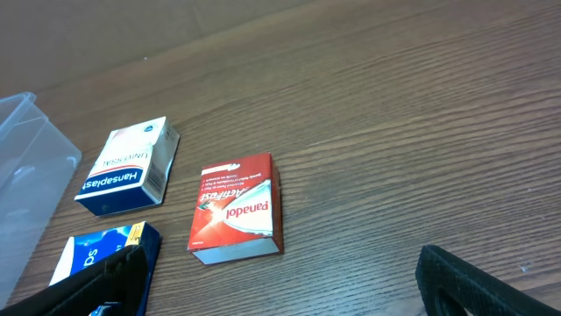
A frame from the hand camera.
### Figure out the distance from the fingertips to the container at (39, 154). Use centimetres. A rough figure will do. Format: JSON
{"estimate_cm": 36}

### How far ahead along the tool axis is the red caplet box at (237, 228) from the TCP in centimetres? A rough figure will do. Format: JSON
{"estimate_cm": 10}

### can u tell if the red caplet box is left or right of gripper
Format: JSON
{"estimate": "left"}

